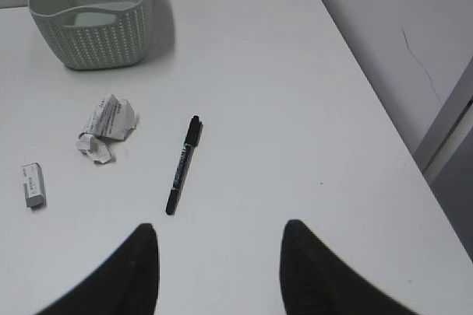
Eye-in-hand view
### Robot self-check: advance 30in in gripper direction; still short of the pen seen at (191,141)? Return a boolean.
false

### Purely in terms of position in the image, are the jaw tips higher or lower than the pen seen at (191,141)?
lower

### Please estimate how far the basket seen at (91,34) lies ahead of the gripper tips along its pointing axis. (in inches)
~15.9in

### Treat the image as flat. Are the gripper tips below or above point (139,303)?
above

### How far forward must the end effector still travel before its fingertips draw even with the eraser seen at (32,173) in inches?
~10.8in

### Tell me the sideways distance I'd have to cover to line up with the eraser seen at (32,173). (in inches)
7.6in left

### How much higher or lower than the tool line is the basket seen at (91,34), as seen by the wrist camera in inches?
1.2in up

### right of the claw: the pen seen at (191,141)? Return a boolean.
false

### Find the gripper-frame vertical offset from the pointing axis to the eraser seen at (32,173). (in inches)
3.8in down

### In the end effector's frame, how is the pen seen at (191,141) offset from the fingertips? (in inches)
1.1in left; 2.9in down; 12.2in forward

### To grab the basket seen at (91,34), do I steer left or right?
left

